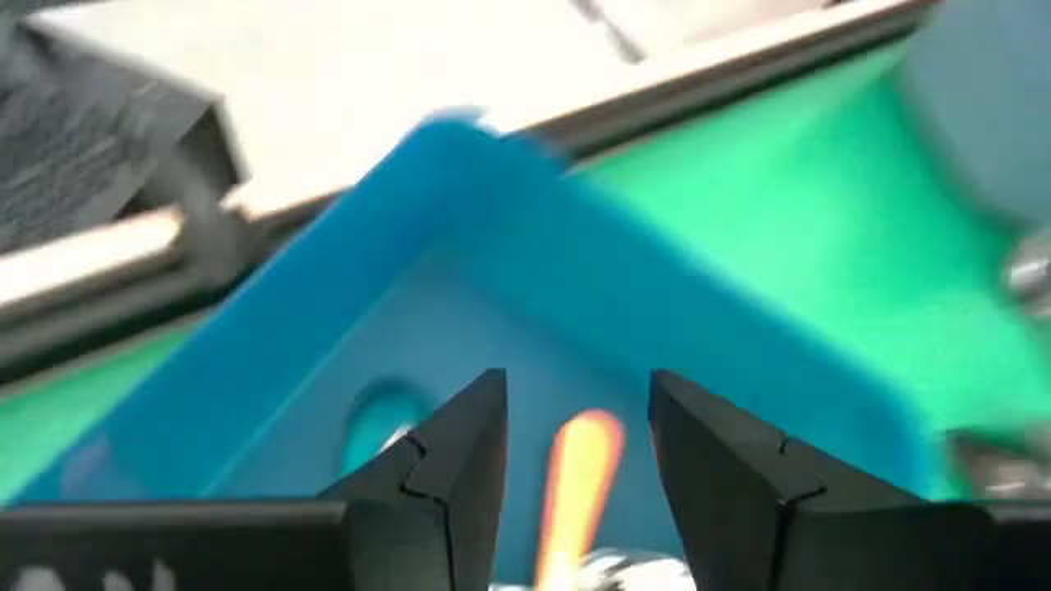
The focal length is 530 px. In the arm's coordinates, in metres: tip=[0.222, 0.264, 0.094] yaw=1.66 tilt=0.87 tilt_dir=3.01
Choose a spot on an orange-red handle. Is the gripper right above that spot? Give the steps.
Orange-red handle: at (578, 468)
Going straight down, the gripper lands at: (497, 471)
Offset right in the image ≈ 0.028 m
Offset up in the image ≈ 0.001 m
Image right, in the arm's axes = (cos(yaw), sin(yaw)) = (cos(1.66), sin(1.66)) = (-0.089, 0.996)
Image up, in the arm's axes = (-sin(yaw), cos(yaw)) = (-0.996, -0.089)
Move = offset right * image right + offset up * image up = 0.028 * (-0.089, 0.996) + 0.001 * (-0.996, -0.089) = (-0.003, 0.028) m
Goal = tip + move = (0.222, 0.264) + (-0.003, 0.028) = (0.219, 0.292) m
Length of the move = sqrt((-0.003)^2 + 0.028^2) = 0.028 m
Lined up (within 0.02 m)? 0.028 >= 0.02, so no
